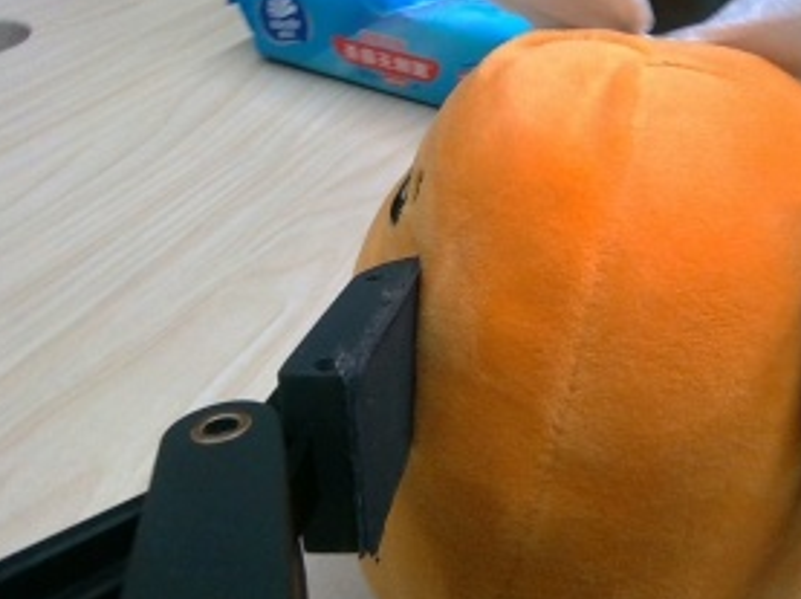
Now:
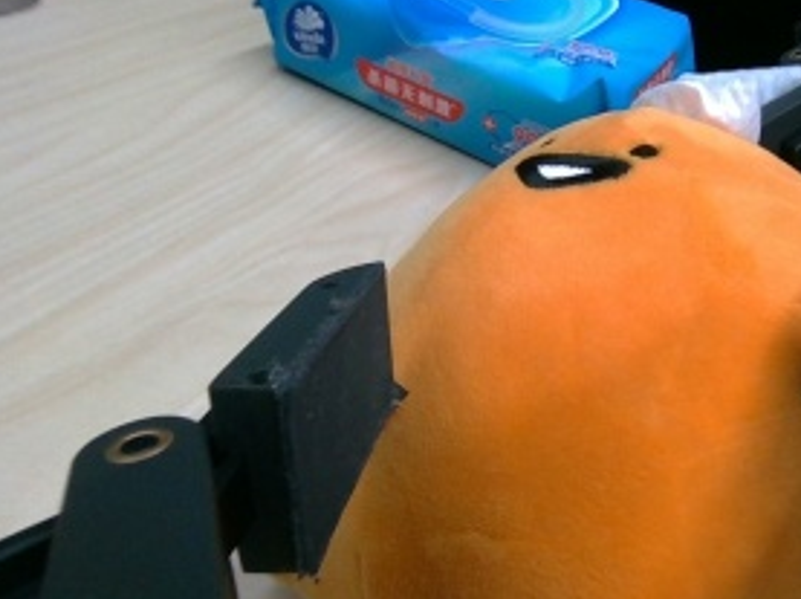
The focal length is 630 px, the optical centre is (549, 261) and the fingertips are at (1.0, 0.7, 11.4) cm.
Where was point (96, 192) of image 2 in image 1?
[118, 195]
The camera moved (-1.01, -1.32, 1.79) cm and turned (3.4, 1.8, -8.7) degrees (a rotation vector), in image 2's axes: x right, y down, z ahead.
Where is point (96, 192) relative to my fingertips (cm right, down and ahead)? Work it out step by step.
Same point in image 1: (118, 195)
Lens distortion: small
Corrected for the turn = (118, 195) rotated by (-3.4, -1.8, 8.7) degrees = (104, 165)
Disparity in y = 165 − 192 = -27 px
Pixels from centre = 165 − 261 = -96 px
Depth = (focal length × move down − pixels from centre × move ahead) / disparity = (630 × (-1.32) − (-96) × 1.79) / (-27) = (-831.6 − (-171.84)) / (-27) = -659.76 / (-27) = 24.4 cm
Right of the camera ≈ -17.7 cm
Down from the camera ≈ -2.7 cm
From the fingertips = (right, down, depth) − fingertips = (-17.7, -2.7, 24.4) − (1.0, 0.7, 11.4) = (-18.7, -3.4, 13.0) cm
Would closing now pinch that exact spot? no
